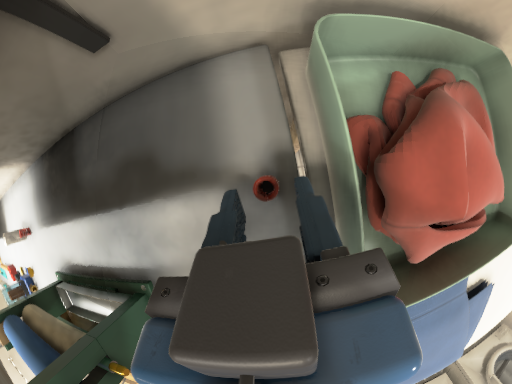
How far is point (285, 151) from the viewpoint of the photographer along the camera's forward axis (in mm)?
183

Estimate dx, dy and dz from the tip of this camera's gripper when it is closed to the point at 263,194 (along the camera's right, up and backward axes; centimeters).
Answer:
(-0.4, 0.3, -1.4)

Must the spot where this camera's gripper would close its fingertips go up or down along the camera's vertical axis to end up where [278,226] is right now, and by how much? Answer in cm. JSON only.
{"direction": "down", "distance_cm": 2.8}

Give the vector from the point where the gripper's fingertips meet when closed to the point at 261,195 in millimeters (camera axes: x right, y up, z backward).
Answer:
(-6, 2, -2)

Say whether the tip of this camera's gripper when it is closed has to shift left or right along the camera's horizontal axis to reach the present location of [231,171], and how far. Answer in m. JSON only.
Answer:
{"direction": "left", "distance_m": 0.033}

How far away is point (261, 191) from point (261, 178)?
2.7 centimetres

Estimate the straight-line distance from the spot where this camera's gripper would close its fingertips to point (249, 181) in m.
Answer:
0.04

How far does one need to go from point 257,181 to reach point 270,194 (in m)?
0.02

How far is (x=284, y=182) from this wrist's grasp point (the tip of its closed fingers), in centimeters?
3.5

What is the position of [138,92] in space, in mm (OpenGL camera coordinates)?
(-139, 118, -195)

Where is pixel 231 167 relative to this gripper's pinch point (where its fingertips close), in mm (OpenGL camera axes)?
(-33, 28, -33)

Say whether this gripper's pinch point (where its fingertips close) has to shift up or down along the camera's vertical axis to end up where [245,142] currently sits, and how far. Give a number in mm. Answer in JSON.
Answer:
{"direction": "up", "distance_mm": 51}

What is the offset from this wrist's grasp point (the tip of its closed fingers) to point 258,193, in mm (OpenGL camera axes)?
(-8, 4, 2)

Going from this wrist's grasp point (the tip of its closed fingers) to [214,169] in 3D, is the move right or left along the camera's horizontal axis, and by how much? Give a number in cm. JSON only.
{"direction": "left", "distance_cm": 5.0}

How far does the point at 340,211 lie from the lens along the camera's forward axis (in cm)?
17.1

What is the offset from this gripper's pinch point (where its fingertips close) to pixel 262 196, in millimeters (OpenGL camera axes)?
(-5, 1, 1)

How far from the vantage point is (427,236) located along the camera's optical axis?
11.7 cm

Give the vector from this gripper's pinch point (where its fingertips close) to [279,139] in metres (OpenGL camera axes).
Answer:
(0.012, 0.053, -0.024)

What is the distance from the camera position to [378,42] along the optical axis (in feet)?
0.46

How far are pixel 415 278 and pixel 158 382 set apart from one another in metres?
0.23
